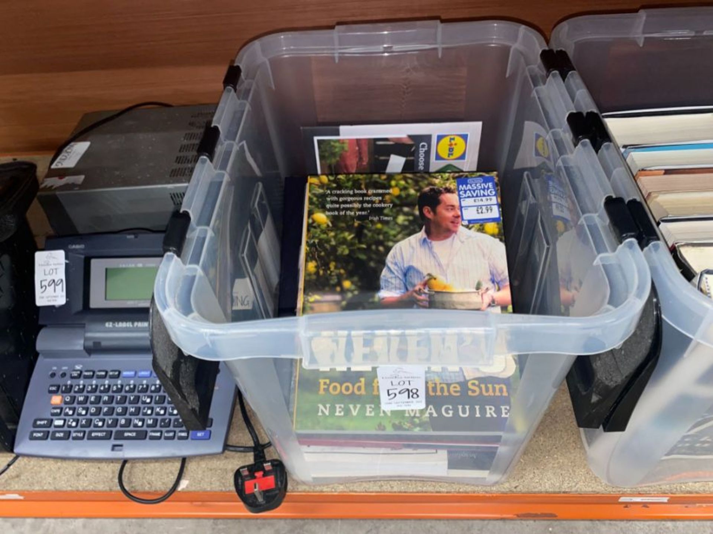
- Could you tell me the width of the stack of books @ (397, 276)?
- 8.2 inches
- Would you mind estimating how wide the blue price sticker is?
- 1.5 inches
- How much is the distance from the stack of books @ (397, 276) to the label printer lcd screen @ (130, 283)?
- 9.8 inches
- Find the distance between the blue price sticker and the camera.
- 35.8 inches
